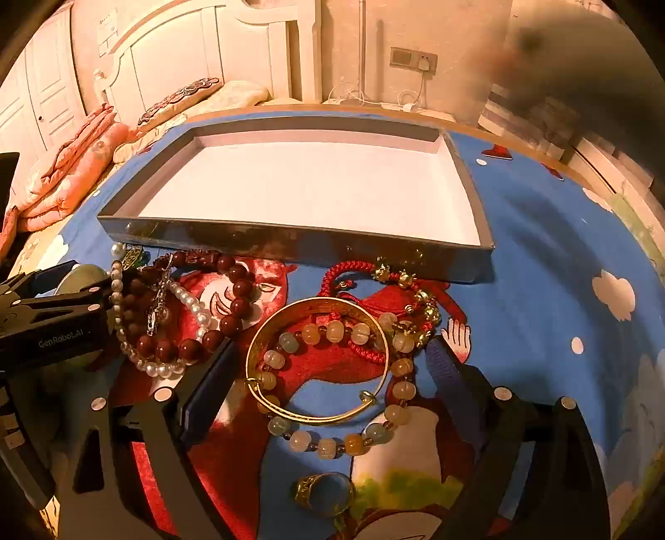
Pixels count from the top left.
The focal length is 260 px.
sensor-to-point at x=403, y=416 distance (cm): 9.6
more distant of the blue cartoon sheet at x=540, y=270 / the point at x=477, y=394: blue cartoon sheet at x=540, y=270
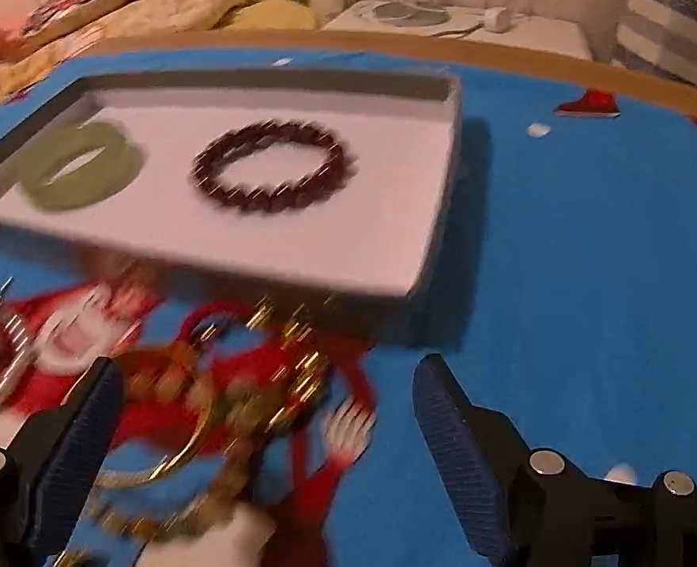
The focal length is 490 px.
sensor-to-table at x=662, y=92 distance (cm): 31.9
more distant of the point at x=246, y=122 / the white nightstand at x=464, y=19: white nightstand at x=464, y=19
